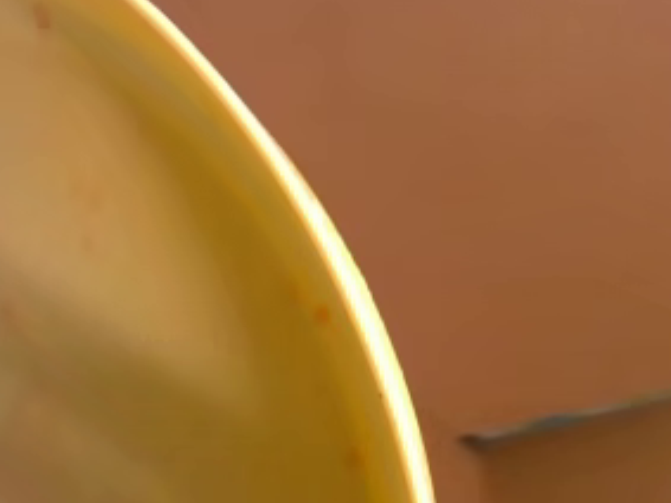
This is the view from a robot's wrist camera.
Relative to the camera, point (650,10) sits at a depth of 0.462 m.
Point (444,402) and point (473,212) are 0.319 m apart.
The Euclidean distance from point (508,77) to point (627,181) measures 0.147 m.
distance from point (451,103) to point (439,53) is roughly 0.042 m
